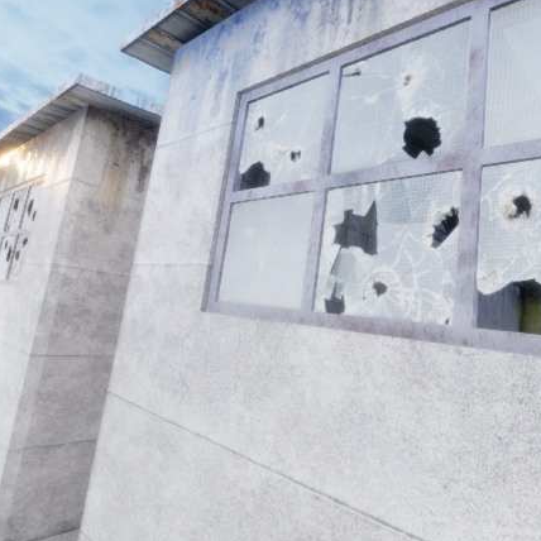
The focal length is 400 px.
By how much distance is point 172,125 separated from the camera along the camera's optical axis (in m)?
4.66

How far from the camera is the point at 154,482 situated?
3.65 meters

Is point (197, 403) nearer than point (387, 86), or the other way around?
point (197, 403)

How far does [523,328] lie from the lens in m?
15.5

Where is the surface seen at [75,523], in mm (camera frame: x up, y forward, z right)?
(-3970, 6938, -3026)

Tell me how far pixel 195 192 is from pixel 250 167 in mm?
1738

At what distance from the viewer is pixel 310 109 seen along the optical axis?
6193mm

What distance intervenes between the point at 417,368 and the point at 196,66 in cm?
402

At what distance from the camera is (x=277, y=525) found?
264 centimetres

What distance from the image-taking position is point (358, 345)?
7.98 ft

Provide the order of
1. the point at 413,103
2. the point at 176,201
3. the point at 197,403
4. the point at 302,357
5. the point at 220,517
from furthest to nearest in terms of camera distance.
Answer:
the point at 413,103 → the point at 176,201 → the point at 197,403 → the point at 220,517 → the point at 302,357

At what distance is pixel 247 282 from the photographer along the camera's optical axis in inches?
220

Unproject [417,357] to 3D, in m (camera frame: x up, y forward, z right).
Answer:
(-0.47, 2.15, 0.81)

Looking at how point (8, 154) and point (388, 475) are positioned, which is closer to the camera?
point (388, 475)

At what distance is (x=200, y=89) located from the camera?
437 cm

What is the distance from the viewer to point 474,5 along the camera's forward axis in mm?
2302

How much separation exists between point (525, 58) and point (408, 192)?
412 cm

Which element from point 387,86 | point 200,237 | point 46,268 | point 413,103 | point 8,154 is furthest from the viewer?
point 8,154

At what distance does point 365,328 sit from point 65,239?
18.8ft

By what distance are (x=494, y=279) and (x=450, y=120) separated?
9.12 m

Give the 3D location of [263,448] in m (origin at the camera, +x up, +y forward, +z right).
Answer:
(-1.20, 2.84, -0.03)

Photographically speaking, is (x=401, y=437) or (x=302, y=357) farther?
(x=302, y=357)

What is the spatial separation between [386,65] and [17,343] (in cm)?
691
